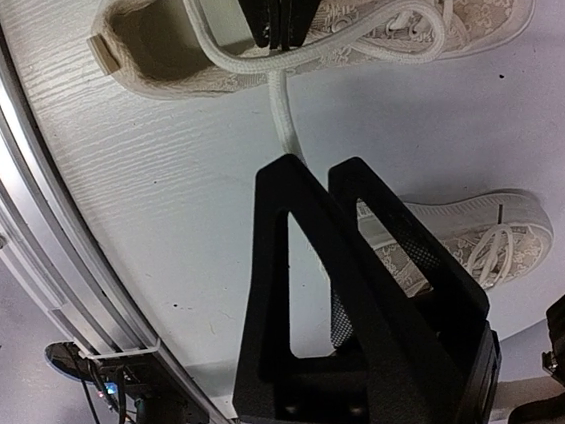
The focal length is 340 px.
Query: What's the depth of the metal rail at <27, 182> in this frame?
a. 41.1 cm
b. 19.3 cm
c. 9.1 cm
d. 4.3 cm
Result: b
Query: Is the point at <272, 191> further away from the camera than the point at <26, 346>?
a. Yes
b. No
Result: b
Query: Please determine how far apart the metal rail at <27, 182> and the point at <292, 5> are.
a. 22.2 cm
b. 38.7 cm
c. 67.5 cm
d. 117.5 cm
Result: a
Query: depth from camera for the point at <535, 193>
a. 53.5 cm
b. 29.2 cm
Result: b
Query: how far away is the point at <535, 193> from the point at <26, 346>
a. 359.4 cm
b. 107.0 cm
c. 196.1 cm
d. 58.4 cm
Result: d
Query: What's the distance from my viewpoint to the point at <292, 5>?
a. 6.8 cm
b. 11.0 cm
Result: a
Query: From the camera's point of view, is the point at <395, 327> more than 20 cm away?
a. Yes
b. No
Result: b
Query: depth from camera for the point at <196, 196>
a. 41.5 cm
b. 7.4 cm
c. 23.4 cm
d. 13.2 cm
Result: c
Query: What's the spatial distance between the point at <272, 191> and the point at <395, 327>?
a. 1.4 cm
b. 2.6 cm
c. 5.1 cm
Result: c
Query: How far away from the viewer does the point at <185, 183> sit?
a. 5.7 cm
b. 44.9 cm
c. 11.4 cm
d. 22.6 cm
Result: d
